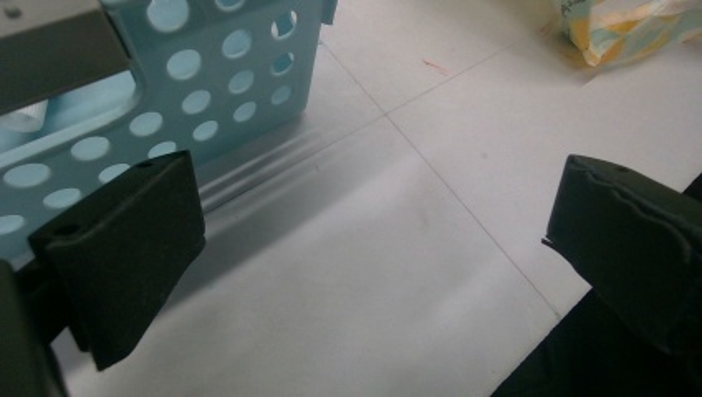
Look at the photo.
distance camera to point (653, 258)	6.0 centimeters
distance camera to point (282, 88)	12.8 centimeters
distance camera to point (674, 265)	5.7 centimeters
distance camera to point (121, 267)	6.2 centimeters
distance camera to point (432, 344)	12.5 centimeters
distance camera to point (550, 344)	13.1 centimeters
